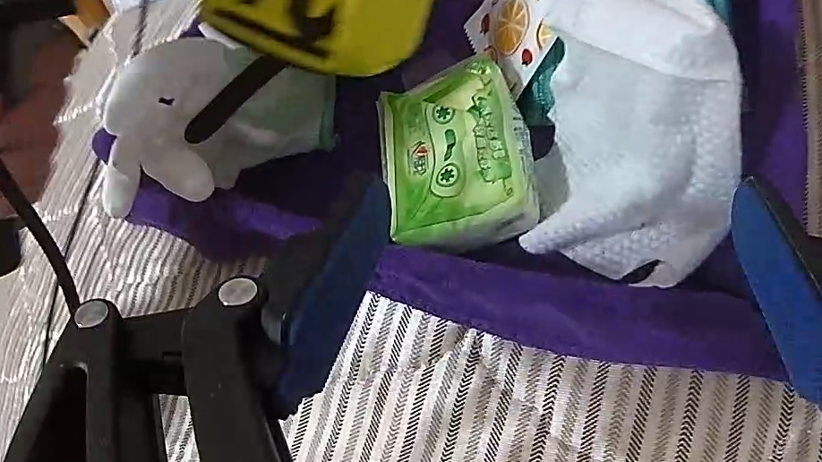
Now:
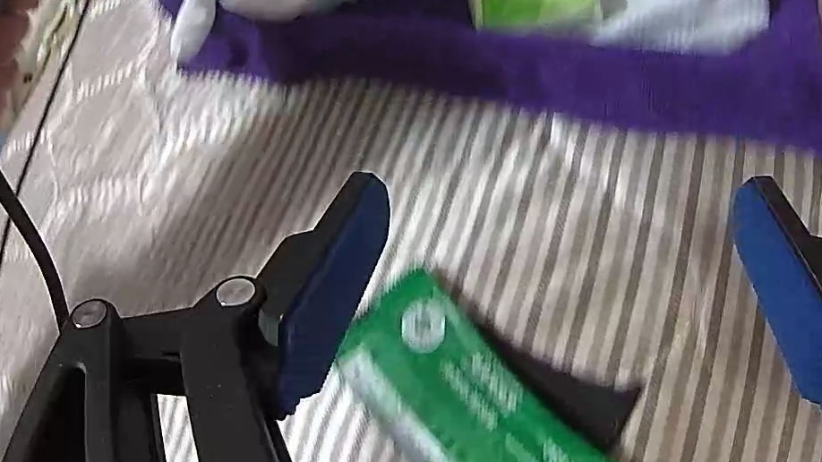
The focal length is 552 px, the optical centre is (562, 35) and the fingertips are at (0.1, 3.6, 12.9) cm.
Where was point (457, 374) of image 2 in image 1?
out of view
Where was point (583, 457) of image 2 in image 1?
out of view
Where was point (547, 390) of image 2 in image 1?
out of view
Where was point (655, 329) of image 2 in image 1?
out of view
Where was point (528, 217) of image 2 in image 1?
[460, 438]
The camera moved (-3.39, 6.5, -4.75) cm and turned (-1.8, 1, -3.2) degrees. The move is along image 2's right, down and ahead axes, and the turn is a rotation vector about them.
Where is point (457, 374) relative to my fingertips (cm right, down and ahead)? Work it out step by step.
In image 1: out of view, so can't triangulate
Depth by eye ≈ 16.1 cm
Right of the camera ≈ -3.6 cm
Down from the camera ≈ 11.6 cm
Offset = (right, down, depth) - fingertips = (-3.6, 11.6, 16.1) - (0.1, 3.6, 12.9) = (-3.7, 8.0, 3.2) cm
Between the fingers? no
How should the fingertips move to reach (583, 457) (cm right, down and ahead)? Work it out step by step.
In image 1: out of view, so can't triangulate
Depth by eye ≈ 13.7 cm
Right of the camera ≈ 0.7 cm
Down from the camera ≈ 13.4 cm
Offset = (right, down, depth) - fingertips = (0.7, 13.4, 13.7) - (0.1, 3.6, 12.9) = (0.6, 9.8, 0.8) cm
Between the fingers? no
